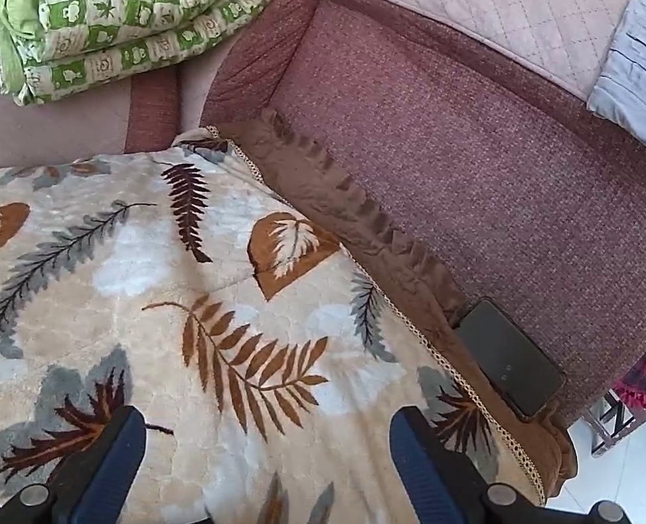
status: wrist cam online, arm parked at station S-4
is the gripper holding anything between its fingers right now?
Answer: No, the gripper fingers are open and apart with nothing held between them.
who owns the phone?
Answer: Can't tell from the photo.
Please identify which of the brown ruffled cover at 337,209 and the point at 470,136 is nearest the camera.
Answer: the point at 470,136
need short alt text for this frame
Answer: An open gripper over a leaf-patterned blanket on a reddish sofa, with a dark phone near the blanket's edge.
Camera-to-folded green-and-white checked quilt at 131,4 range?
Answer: The depth is 39 centimetres.
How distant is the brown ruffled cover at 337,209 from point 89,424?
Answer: Around 47 centimetres, point to point.
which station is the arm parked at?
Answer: Station S-4.
